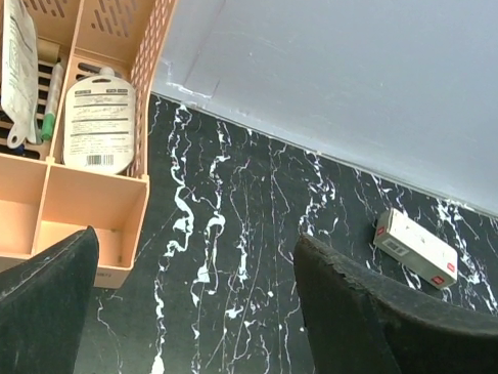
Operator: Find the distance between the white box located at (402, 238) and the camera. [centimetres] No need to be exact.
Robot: About 53 centimetres
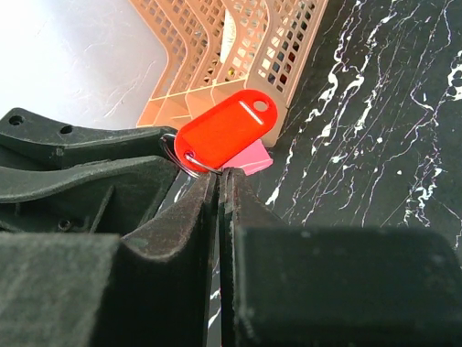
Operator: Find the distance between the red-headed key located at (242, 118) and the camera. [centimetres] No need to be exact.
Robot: About 15 centimetres
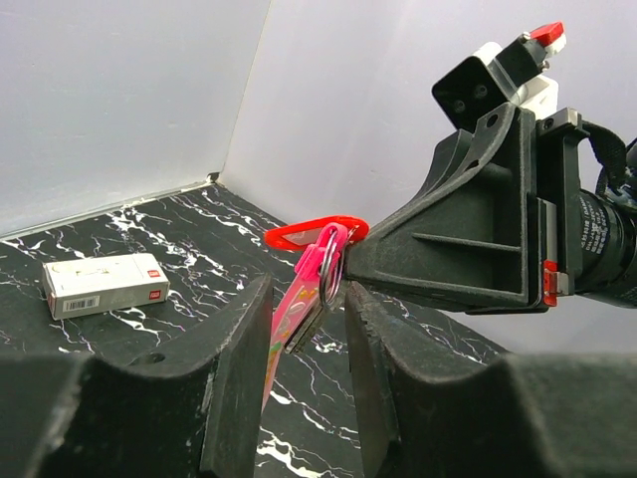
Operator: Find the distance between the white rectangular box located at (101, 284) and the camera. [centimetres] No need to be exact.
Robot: About 40 centimetres
